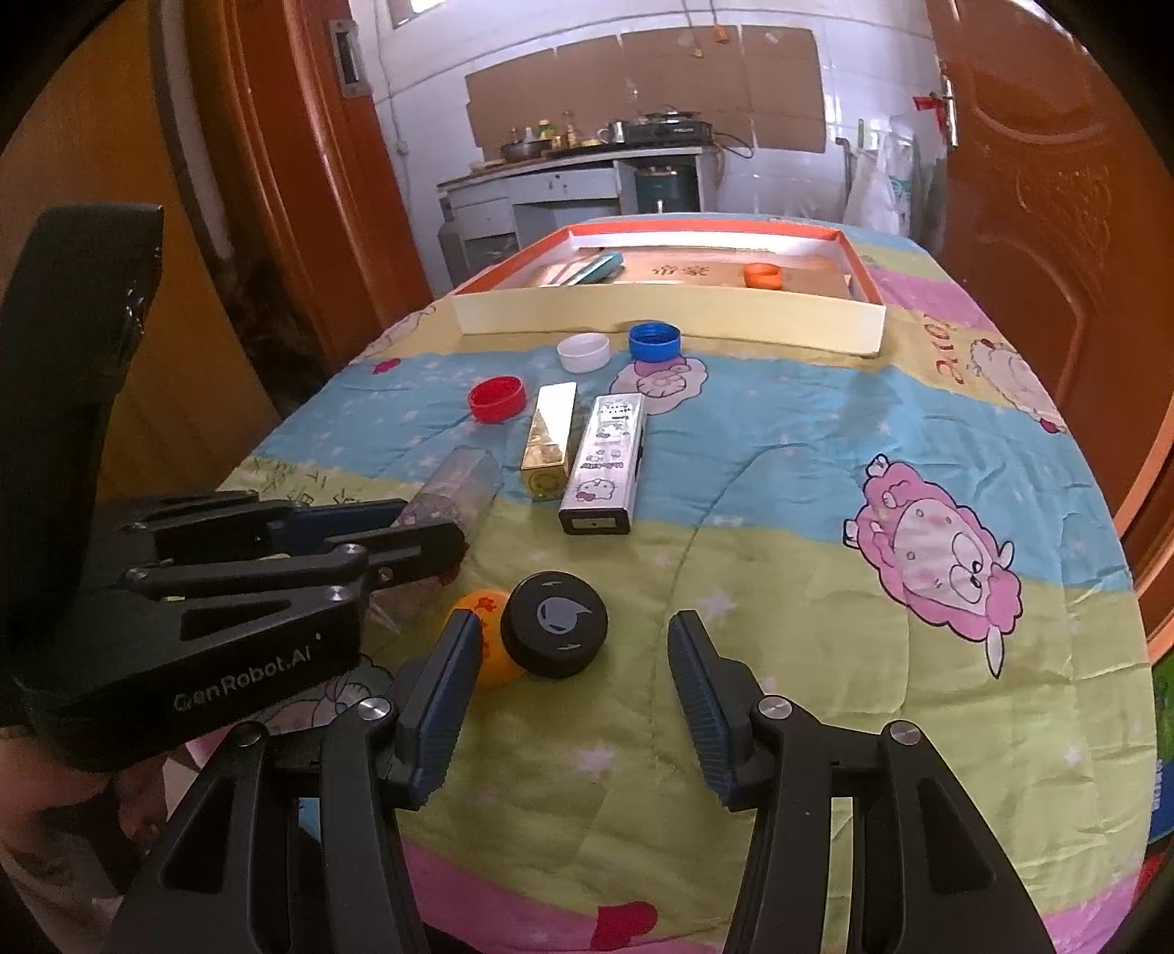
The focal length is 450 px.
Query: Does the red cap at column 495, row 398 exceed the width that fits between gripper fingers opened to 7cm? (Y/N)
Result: N
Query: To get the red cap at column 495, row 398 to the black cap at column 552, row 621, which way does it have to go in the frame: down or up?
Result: down
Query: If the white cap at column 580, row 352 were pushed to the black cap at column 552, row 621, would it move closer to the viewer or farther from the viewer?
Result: closer
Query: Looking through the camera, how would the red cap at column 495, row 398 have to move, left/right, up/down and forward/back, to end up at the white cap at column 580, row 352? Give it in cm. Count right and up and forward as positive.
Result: (4.6, 3.3, 2.1)
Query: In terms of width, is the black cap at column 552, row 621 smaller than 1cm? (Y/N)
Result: N
